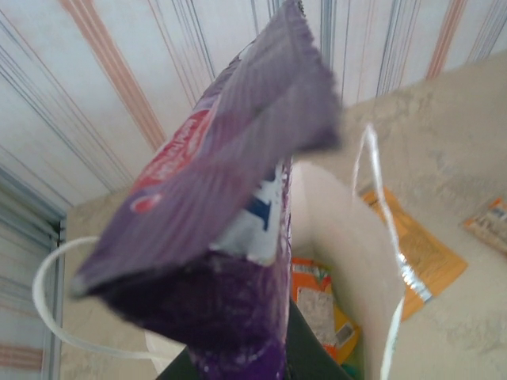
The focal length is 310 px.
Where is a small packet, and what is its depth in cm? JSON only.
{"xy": [335, 330], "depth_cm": 37.7}
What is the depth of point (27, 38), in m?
0.404
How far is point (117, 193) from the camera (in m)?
0.655
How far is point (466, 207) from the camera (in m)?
0.509
